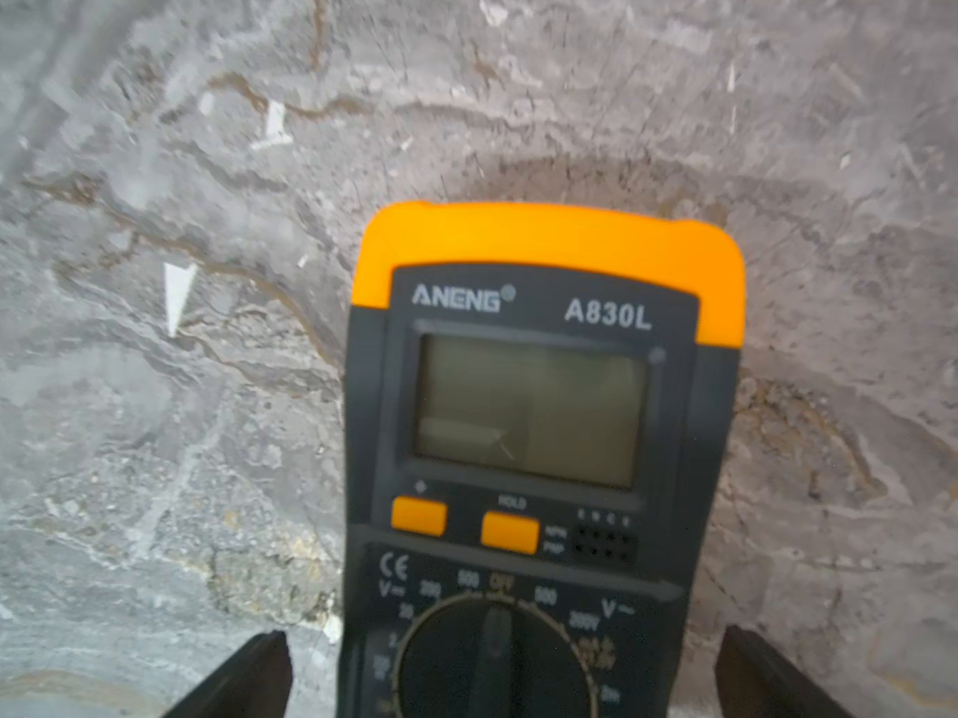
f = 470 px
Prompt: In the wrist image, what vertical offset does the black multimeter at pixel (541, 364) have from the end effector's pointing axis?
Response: The black multimeter is 5.6 cm up.

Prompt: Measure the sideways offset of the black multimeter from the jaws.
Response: Something like 0.5 cm right.

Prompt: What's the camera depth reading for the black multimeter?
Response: I'd say 8.3 cm.

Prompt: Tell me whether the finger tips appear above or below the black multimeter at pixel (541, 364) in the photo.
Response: The finger tips appear below the black multimeter at pixel (541, 364) in the photo.

